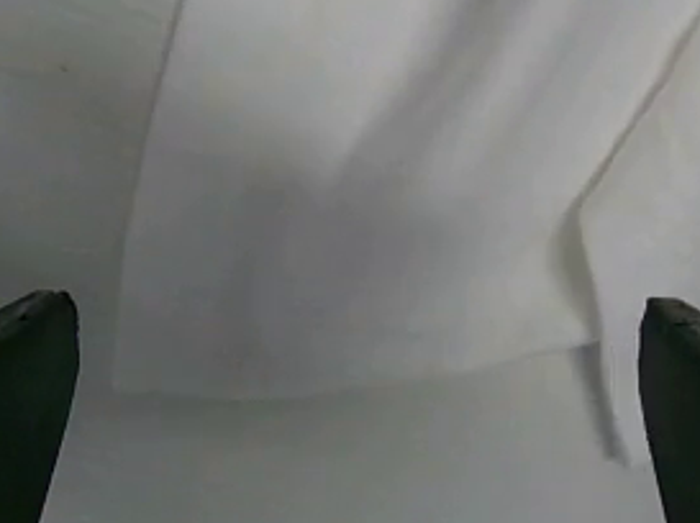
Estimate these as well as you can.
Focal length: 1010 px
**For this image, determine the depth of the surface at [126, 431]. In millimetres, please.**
258mm

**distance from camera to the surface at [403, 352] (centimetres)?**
26.0cm

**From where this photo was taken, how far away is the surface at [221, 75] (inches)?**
8.7in

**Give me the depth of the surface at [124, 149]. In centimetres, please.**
22.6cm

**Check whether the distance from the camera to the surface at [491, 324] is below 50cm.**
Yes

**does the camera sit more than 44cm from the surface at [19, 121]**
No

